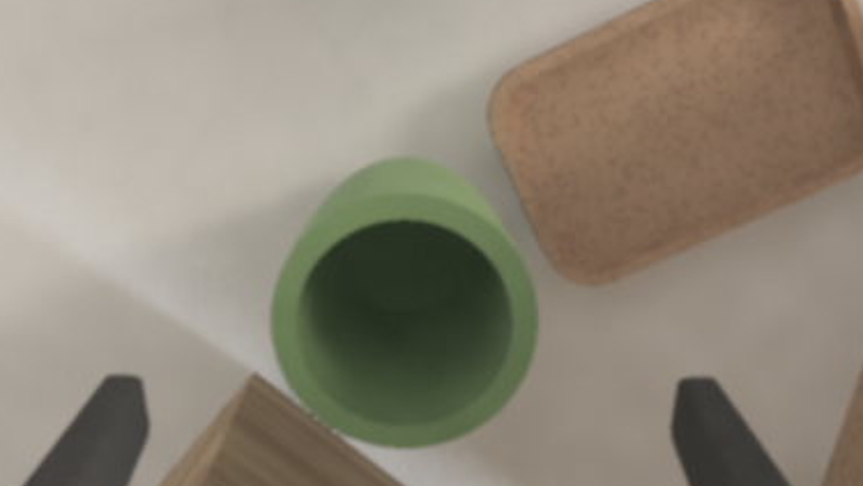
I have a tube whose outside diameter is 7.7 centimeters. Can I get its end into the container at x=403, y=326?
no
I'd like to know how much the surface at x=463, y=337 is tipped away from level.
88°
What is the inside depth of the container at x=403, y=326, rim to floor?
7.3 centimeters
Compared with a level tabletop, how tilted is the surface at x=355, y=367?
89°
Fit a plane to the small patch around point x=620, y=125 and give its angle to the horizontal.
0°
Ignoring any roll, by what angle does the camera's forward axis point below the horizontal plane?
78°
